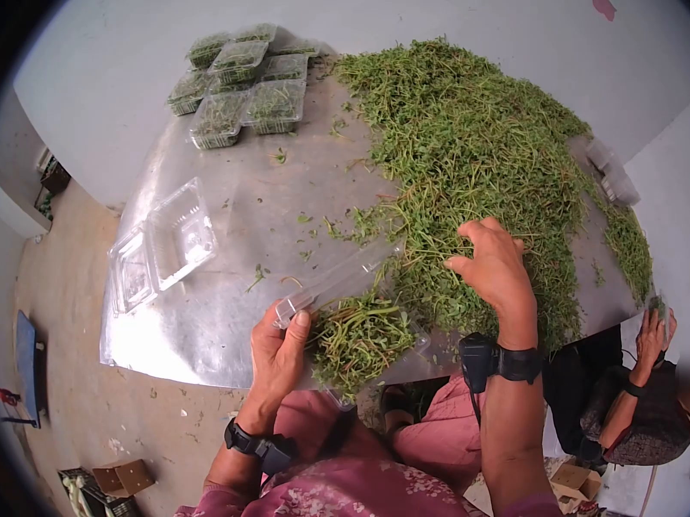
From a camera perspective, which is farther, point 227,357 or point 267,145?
point 267,145

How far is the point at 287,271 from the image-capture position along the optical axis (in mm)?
362

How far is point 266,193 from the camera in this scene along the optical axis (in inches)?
15.87

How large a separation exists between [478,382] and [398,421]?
42.3cm

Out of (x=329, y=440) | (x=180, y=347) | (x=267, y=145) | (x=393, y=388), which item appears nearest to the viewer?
(x=180, y=347)

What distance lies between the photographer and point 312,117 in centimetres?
47.7

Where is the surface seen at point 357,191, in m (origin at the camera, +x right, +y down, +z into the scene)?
(0.019, -0.108, 0.419)

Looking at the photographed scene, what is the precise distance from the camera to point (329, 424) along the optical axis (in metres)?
0.392

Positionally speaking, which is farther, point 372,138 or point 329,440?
point 372,138

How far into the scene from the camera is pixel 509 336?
22.5 cm

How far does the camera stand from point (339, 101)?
19.86 inches

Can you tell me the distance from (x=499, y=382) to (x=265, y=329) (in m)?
0.266

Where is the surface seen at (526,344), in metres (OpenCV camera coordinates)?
(0.182, 0.087, 0.212)

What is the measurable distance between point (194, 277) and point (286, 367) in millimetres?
208

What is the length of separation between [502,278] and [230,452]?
1.269 ft

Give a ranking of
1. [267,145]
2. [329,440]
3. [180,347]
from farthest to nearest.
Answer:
1. [267,145]
2. [329,440]
3. [180,347]

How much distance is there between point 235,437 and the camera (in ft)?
0.815

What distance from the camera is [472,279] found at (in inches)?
10.24

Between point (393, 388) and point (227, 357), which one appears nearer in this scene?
point (227, 357)

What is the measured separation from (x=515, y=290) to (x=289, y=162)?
391 mm

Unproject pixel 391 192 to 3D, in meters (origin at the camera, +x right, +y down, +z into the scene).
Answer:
(0.074, -0.110, 0.423)

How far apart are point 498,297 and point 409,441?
283 mm

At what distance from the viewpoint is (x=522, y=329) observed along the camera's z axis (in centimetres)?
21.4
